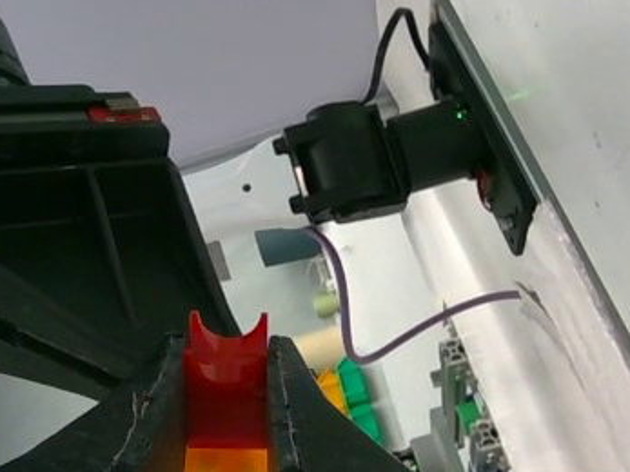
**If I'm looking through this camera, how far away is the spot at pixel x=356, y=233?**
285.4 cm

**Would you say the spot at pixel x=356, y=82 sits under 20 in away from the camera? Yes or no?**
no

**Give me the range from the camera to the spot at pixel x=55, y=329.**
16.2 cm

